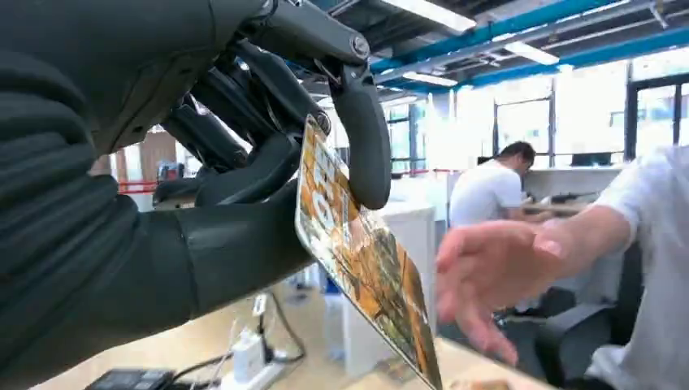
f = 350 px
Which is further off, the spot at pixel [318, 294] or the spot at pixel [401, 232]?
Answer: the spot at pixel [318, 294]
What is the true 3D distance from the spot at pixel [318, 294] to the spot at pixel [401, 232]?
Answer: approximately 40.2 cm
